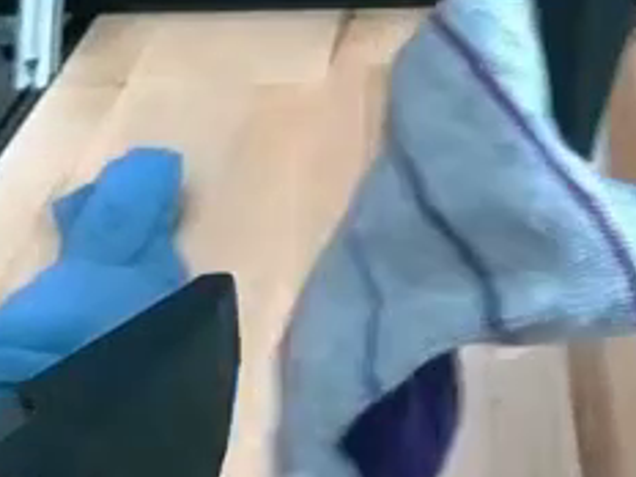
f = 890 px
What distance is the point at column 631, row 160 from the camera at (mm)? About 473 mm.
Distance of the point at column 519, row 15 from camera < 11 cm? Nope.
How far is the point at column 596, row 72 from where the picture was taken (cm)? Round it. Roughly 15 cm.
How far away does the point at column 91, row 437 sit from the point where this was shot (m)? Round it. Depth: 0.07 m.
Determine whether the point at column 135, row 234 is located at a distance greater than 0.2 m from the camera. Yep.
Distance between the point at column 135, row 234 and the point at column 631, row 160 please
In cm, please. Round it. About 27 cm.
